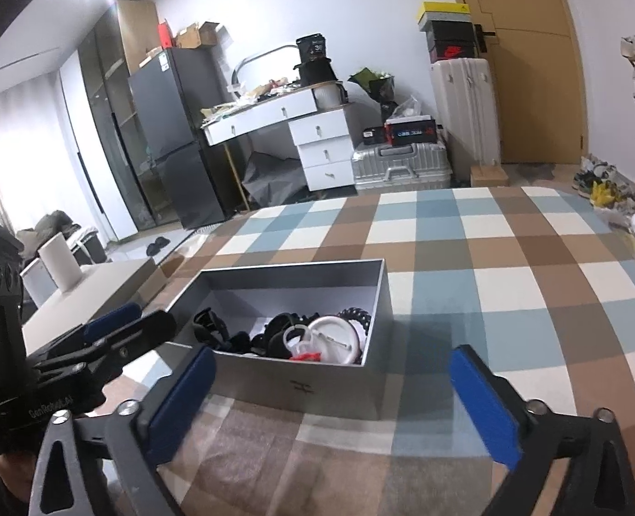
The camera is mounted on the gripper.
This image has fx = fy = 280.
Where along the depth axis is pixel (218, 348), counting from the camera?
21.4 centimeters
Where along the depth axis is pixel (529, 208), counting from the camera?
31.7 centimeters
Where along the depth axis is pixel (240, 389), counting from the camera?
18.3 centimeters
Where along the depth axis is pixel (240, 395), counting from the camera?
19.1 centimeters
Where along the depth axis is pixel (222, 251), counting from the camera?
45.6 centimeters
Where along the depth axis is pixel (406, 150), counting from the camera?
118.1 centimeters
